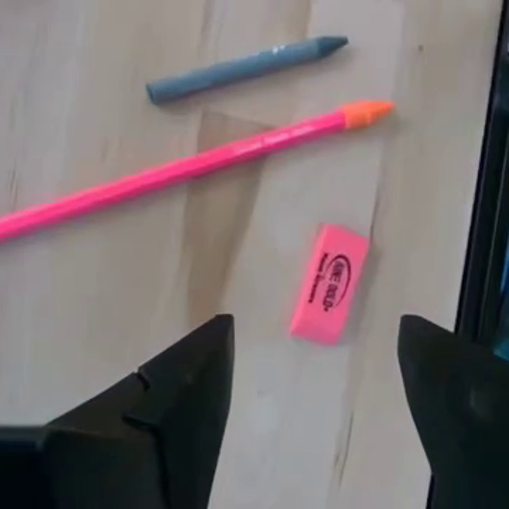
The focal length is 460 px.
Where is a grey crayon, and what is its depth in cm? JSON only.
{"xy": [246, 69], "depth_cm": 19.0}
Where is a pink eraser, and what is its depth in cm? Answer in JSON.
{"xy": [331, 283], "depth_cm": 19.9}
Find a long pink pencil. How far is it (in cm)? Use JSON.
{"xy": [167, 173], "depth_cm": 18.3}
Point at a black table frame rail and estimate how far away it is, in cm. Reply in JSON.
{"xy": [492, 212], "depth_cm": 22.2}
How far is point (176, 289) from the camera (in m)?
0.189
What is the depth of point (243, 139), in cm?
19.4
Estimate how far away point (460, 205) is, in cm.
21.9
